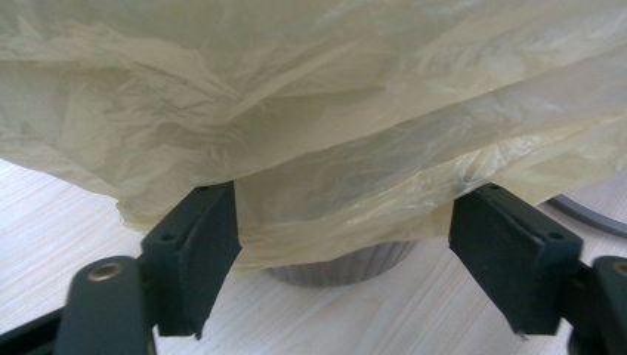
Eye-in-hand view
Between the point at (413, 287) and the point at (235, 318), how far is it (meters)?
Somewhere around 0.12m.
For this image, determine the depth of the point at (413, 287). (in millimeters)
I'd say 222mm.
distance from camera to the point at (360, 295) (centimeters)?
About 22cm.
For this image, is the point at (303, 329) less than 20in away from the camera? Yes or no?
Yes.
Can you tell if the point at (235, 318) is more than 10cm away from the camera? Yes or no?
Yes.
